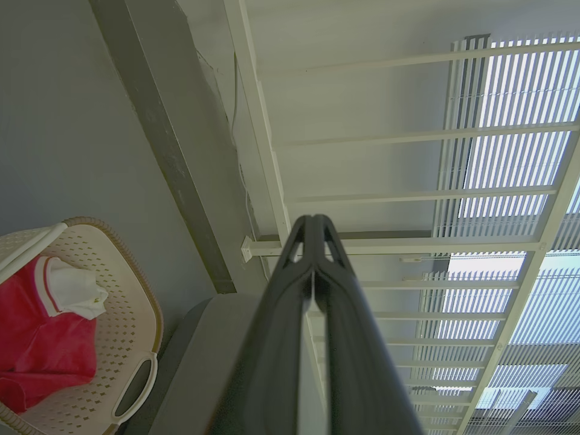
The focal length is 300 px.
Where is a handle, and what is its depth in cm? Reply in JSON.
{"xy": [150, 357], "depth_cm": 47.9}
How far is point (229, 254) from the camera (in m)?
0.95
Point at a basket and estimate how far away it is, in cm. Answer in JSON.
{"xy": [78, 411], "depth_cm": 39.6}
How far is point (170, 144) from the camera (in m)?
0.70
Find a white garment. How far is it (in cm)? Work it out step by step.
Location: (70, 292)
Opposite edges: (35, 285), (106, 291)
Size in the image = sqrt((106 - 35)^2 + (291 - 285)^2) = 71 px
True size ≈ 9.5 cm
Distance = focal length * true size / size in the image = 300 * 9.5 / 71 = 40.1 cm
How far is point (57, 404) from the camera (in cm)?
39.7
